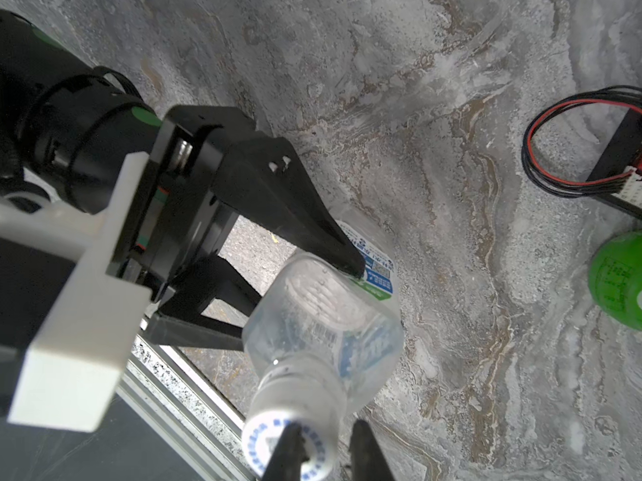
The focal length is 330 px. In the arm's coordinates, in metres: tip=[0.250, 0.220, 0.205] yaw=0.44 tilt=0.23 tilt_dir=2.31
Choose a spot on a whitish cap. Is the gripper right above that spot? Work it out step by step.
Whitish cap: pixel (261, 442)
Spot straight below the gripper: (332, 438)
Error right in the image ≈ -0.021 m
Error up in the image ≈ -0.002 m
Image right, in the arm's axes = (cos(yaw), sin(yaw)) = (cos(0.44), sin(0.44)) = (0.905, 0.426)
Image up, in the arm's axes = (-sin(yaw), cos(yaw)) = (-0.426, 0.905)
Move = error right × image right + error up × image up = -0.021 × (0.905, 0.426) + (-0.002) × (-0.426, 0.905) = (-0.018, -0.011) m
Target = tip + move = (0.250, 0.220) + (-0.018, -0.011) = (0.232, 0.209) m
Length of the move = √((-0.018)² + (-0.011)²) = 0.021 m
Lined up (within 0.02 m)? 0.021 ≥ 0.02, so no
